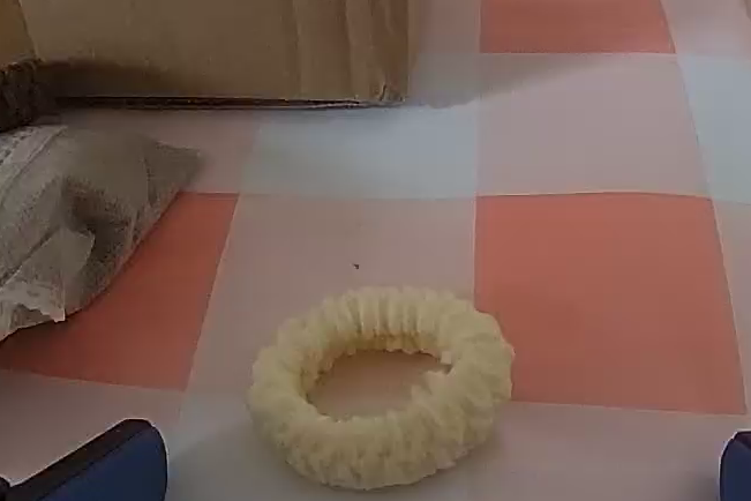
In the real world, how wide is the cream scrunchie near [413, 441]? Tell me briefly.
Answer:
Around 4.5 cm, I'd say.
